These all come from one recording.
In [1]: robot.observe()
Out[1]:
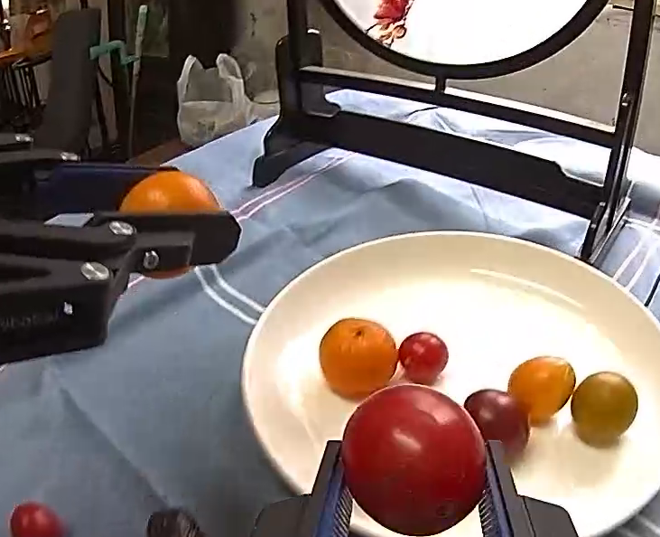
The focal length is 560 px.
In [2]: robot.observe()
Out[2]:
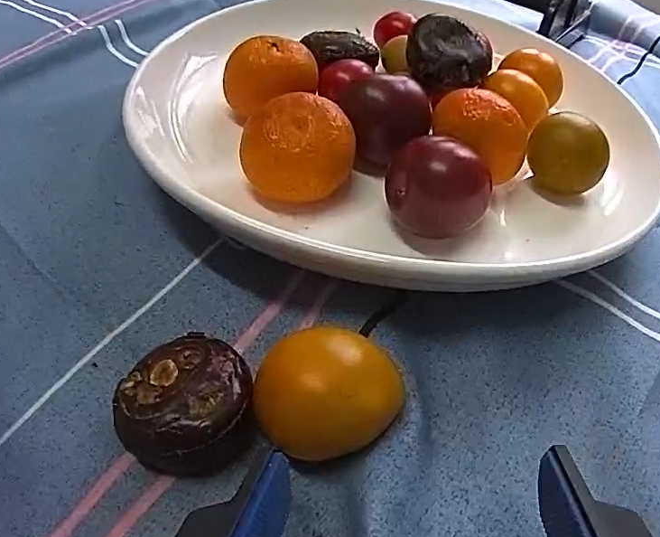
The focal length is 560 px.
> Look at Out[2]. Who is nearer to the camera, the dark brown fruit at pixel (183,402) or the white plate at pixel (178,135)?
The dark brown fruit, I think.
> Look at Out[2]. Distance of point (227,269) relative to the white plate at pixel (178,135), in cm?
I get 7.8 centimeters.
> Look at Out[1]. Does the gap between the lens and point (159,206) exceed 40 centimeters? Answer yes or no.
no
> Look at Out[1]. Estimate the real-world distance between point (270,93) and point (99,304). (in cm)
It's about 149.2 centimeters.
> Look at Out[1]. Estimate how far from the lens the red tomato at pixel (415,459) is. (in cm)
The depth is 10.1 centimeters.
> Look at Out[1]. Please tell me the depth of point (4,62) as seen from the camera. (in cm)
It's 267.5 centimeters away.
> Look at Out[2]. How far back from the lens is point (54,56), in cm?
The camera is 31.6 centimeters from point (54,56).
